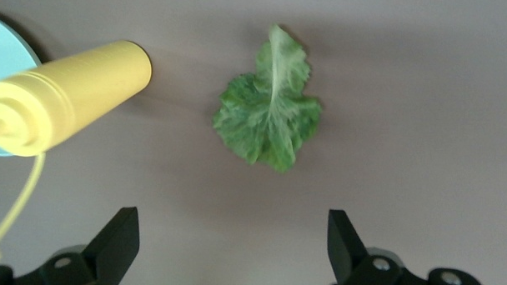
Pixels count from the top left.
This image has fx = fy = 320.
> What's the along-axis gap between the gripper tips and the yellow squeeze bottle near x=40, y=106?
7.3 centimetres.
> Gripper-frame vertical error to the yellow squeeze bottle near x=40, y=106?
4.7 centimetres up.
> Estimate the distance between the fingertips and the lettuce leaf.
21.2 centimetres.
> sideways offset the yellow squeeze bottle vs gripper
14.5 centimetres to the left.
